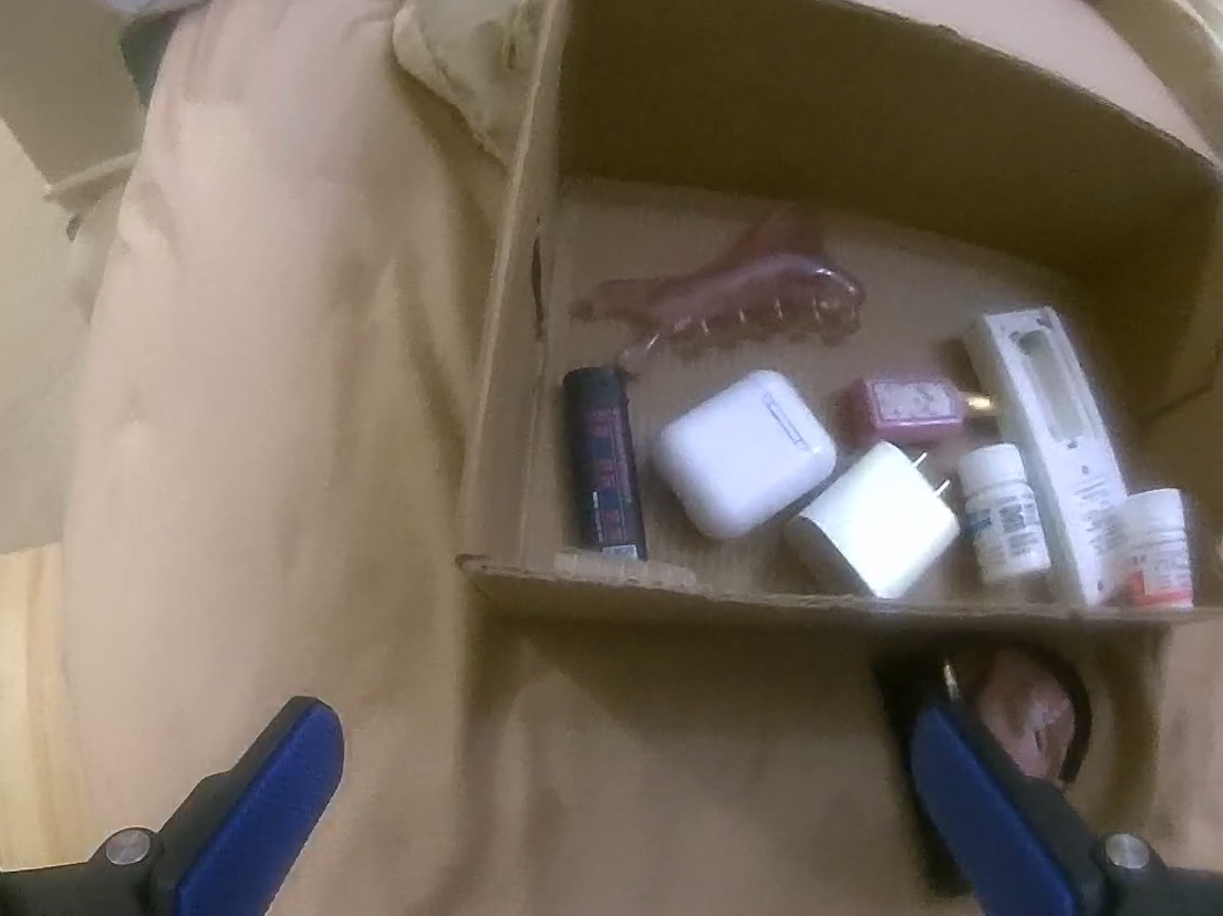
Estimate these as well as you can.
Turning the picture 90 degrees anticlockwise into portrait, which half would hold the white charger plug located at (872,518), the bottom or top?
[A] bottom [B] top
B
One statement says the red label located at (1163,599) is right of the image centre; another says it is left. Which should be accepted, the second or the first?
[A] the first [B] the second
A
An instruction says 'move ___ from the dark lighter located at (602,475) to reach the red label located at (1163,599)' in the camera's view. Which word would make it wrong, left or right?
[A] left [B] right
A
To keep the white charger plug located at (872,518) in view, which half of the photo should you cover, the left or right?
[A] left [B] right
A
